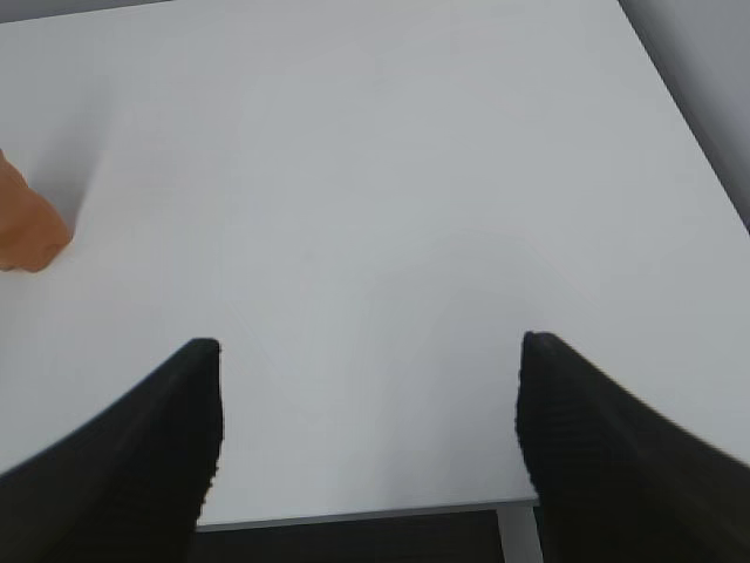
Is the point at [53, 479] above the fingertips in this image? no
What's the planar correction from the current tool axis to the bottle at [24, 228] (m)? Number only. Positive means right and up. (-0.256, -0.086)
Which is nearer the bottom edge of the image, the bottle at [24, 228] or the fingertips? the fingertips
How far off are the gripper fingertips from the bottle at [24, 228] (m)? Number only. 0.415
